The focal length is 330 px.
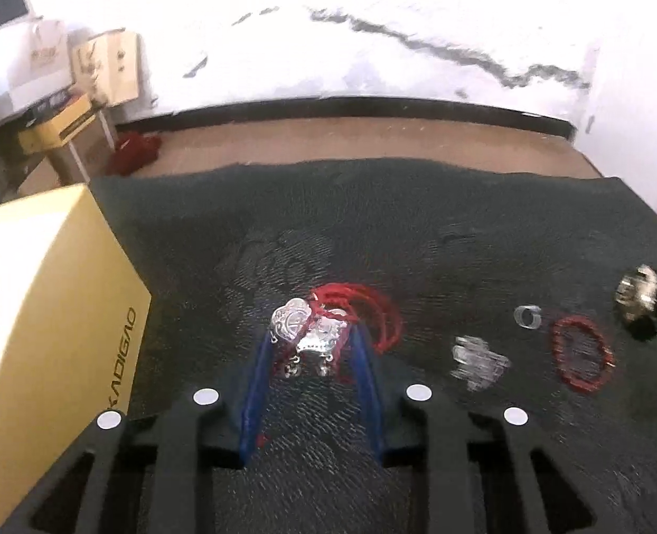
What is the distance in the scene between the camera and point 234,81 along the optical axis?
123.2cm

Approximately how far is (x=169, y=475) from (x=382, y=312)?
0.578ft

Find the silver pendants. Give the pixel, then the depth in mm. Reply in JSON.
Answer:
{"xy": [309, 334], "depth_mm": 199}

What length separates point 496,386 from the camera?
17.5 centimetres

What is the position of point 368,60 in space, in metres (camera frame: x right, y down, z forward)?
(0.186, -0.885, 1.189)

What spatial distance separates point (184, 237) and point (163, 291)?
58 millimetres

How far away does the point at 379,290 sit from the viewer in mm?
224

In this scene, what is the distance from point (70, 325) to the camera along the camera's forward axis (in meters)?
0.124

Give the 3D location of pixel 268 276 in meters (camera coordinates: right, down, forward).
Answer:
(-0.044, 0.007, 0.232)

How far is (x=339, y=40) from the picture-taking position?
1121 millimetres

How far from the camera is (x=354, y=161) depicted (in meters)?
0.332

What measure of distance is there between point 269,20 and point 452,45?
803 mm

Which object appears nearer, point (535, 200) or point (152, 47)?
point (535, 200)

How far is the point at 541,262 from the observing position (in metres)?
0.239

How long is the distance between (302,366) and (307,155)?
110.6cm

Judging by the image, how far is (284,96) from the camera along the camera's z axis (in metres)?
1.309

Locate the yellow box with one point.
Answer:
[16, 328]

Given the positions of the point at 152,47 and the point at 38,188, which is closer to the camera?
the point at 38,188

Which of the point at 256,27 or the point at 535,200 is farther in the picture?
the point at 256,27
